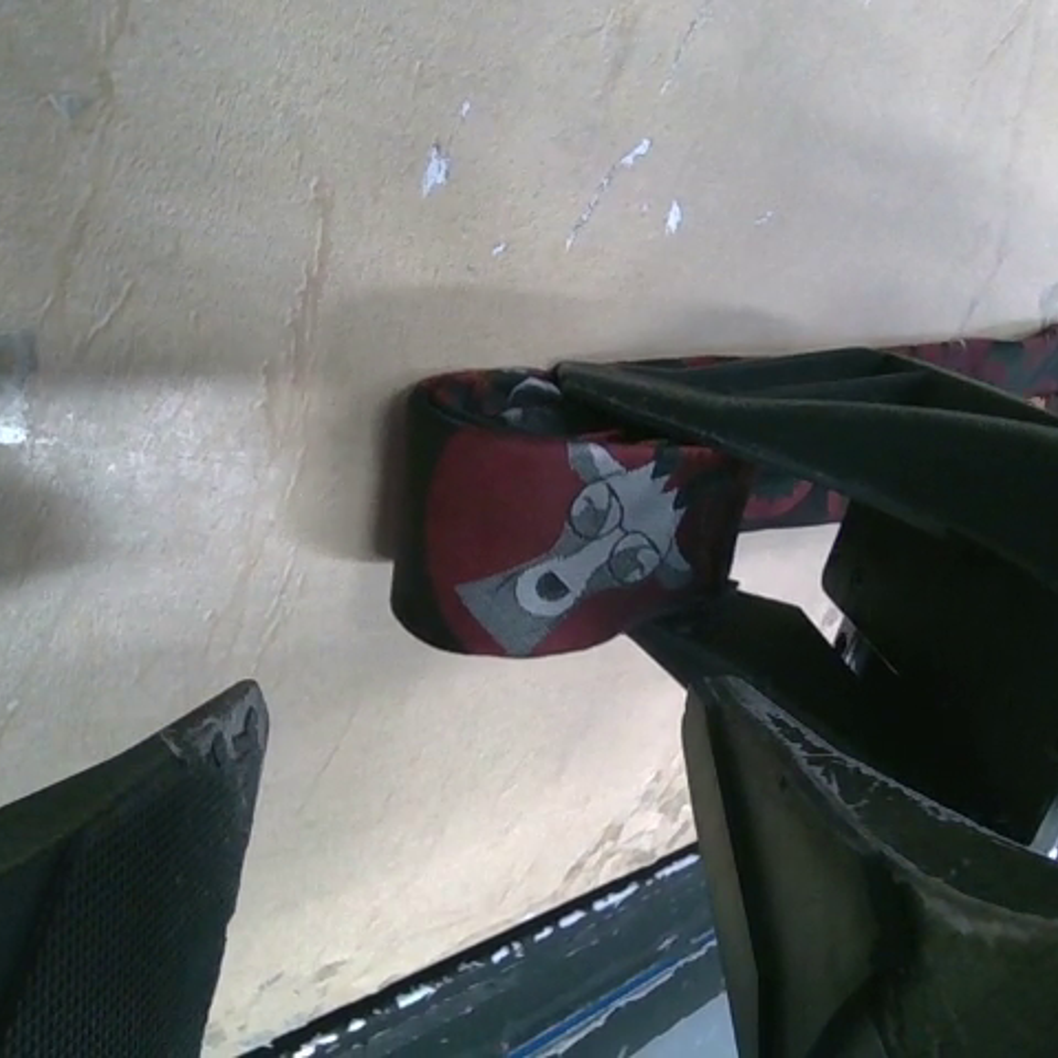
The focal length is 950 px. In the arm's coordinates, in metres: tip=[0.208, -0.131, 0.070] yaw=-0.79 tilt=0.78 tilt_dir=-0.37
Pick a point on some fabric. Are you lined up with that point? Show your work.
Fabric: at (578, 516)
Going straight down, the gripper lands at: (290, 543)
Gap right in the image ~ 0.040 m
Gap up in the image ~ 0.008 m
Image right, in the arm's axes = (cos(yaw), sin(yaw)) = (cos(-0.79), sin(-0.79)) = (0.704, -0.710)
Image up, in the arm's axes = (-sin(yaw), cos(yaw)) = (0.710, 0.704)
Move = gap right * image right + gap up * image up = 0.040 * (0.704, -0.710) + 0.008 * (0.710, 0.704) = (0.034, -0.023) m
Target = tip + move = (0.208, -0.131) + (0.034, -0.023) = (0.242, -0.154) m
Length of the move = sqrt(0.034**2 + (-0.023)**2) = 0.041 m
Lined up (within 0.02 m)? 0.041 >= 0.02, so no
